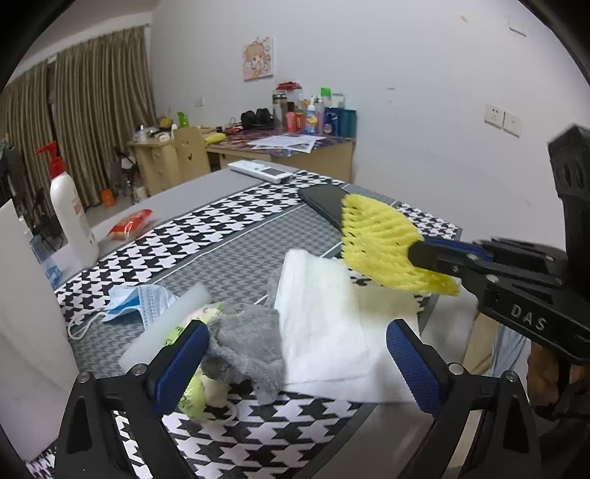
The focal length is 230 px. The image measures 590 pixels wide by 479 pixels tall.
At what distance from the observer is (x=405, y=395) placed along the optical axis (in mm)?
129

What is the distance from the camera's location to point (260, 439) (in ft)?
0.362

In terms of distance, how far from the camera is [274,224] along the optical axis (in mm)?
315

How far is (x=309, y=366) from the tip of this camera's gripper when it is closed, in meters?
0.050

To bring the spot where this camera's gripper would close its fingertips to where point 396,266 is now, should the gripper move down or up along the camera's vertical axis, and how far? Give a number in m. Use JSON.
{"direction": "up", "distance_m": 0.028}

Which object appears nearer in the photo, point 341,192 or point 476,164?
point 341,192

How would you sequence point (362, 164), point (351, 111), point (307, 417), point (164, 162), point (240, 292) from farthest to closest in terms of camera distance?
point (164, 162) → point (362, 164) → point (351, 111) → point (240, 292) → point (307, 417)

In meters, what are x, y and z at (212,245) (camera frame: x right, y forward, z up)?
(-0.107, 0.275, 0.014)

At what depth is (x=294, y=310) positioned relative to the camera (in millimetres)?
174

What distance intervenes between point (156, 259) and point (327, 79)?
3.900ft

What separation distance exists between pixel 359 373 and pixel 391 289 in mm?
100

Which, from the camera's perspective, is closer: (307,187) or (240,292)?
(240,292)

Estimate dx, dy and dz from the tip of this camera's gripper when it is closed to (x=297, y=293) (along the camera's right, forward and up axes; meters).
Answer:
(0.001, 0.054, 0.005)

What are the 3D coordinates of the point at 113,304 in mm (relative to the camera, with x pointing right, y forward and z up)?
(-193, 178, -51)

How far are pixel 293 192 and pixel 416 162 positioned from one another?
2.608 ft

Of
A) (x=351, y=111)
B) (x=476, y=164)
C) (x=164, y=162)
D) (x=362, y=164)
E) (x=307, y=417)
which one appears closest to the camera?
(x=307, y=417)

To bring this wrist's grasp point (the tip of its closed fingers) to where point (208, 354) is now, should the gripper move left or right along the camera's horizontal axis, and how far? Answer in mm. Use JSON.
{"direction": "left", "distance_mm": 50}

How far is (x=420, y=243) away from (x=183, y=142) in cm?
123.6

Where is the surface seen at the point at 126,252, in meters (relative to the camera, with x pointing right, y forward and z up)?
(-0.250, 0.266, 0.006)

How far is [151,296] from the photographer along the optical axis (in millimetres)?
169

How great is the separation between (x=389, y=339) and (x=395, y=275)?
0.049 m

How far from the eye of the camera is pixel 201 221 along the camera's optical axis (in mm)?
325

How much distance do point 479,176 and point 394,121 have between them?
46.3 centimetres

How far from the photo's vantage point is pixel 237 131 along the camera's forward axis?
44.84 inches

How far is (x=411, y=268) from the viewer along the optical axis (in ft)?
0.471

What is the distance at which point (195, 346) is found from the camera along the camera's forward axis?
91 mm

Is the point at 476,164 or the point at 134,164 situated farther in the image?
the point at 134,164
